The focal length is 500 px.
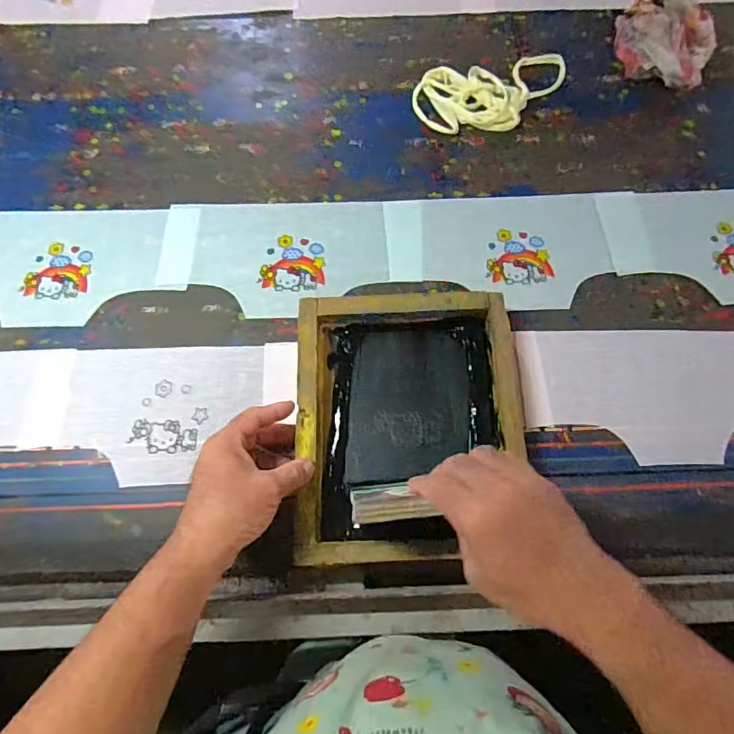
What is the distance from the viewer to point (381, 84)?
0.712m

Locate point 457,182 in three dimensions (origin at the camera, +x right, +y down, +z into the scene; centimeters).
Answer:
(12.1, -24.7, 65.1)

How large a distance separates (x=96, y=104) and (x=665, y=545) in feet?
3.006

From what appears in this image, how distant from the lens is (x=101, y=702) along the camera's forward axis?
0.338m

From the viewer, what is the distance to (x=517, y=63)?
71.7 centimetres

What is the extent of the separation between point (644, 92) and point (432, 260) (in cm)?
41.9

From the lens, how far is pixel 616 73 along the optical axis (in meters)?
0.703

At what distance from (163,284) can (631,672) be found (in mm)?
585

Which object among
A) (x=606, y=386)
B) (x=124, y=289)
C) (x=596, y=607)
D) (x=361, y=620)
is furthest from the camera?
(x=124, y=289)

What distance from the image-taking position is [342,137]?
68.2 centimetres

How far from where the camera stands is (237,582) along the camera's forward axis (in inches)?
20.62

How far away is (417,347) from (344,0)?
611 millimetres

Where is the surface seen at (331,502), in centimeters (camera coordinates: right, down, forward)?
(-3.5, 13.5, 50.2)

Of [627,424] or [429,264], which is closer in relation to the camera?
[627,424]

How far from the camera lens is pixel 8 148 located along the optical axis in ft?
2.251

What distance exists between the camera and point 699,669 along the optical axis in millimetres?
315

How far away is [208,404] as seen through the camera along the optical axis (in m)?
0.553

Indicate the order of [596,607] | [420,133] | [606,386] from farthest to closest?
[420,133], [606,386], [596,607]

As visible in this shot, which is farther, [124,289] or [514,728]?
[124,289]

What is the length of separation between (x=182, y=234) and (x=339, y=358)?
0.869ft

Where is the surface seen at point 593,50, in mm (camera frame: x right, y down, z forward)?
(345, -483, 728)

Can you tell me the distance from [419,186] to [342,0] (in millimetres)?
389
